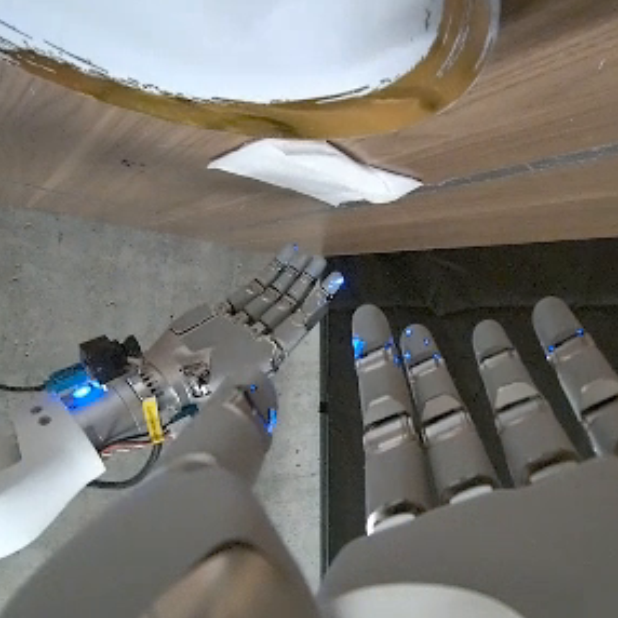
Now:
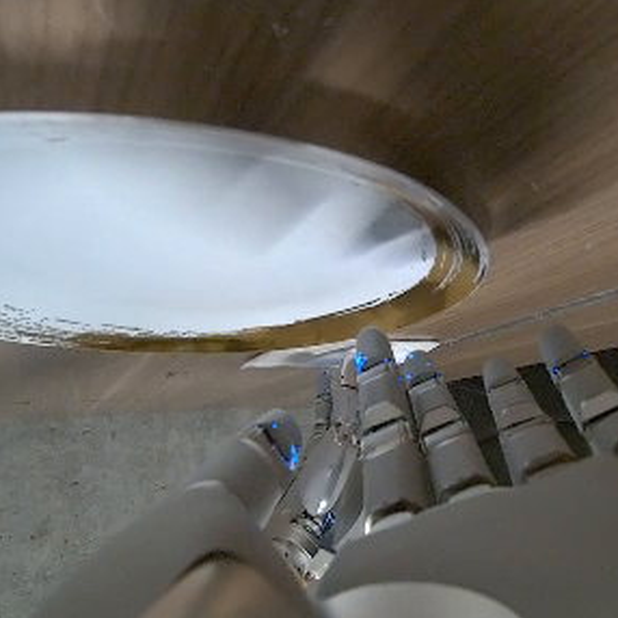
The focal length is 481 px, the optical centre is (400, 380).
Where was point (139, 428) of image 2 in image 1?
[89, 236]
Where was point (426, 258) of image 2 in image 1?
[429, 24]
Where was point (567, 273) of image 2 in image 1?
[570, 103]
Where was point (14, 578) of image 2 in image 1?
out of view
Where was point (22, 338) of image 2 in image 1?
out of view
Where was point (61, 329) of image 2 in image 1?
out of view
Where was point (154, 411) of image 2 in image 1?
[107, 220]
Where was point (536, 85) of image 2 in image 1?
out of view
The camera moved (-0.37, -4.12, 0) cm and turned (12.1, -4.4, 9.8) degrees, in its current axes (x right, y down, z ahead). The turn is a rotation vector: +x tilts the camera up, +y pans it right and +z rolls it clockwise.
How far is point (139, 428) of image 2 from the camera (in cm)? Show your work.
Match in image 1: (89, 236)
Lens distortion: small, but non-square pixels can throw off triangulation
Depth by eye ≈ 94.8 cm
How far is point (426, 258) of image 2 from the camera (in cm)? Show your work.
Match in image 1: (429, 24)
Lens distortion: small, but non-square pixels can throw off triangulation
Depth by eye ≈ 22.9 cm
